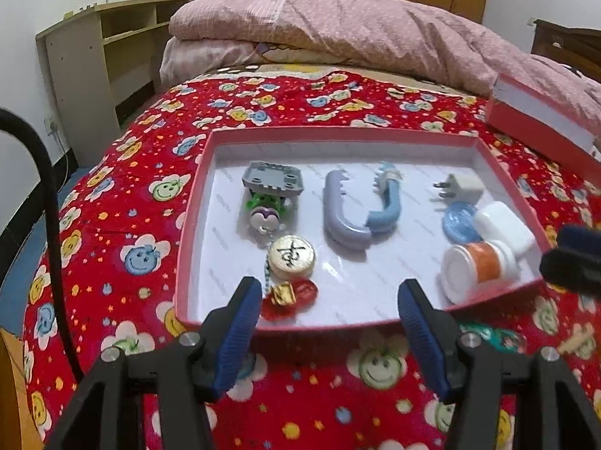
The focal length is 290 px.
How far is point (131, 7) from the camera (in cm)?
88.5
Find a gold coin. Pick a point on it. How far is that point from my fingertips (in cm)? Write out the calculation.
Where the fingertips would meet: pixel (327, 284), depth: about 13.1 cm
Gold coin: pixel (291, 256), depth: about 18.3 cm
Ahead = object depth - fingertip depth = 18.3 - 13.1 = 5.2 cm
Right of the fingertips: about -2.3 cm
Down from the fingertips: about -0.5 cm
Straight-line distance = sqrt(ahead^2 + right^2 + down^2) = sqrt(5.2^2 + (-2.3)^2 + (-0.5)^2) = 5.7 cm
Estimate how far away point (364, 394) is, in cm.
14.0
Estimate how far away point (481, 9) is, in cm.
216.9
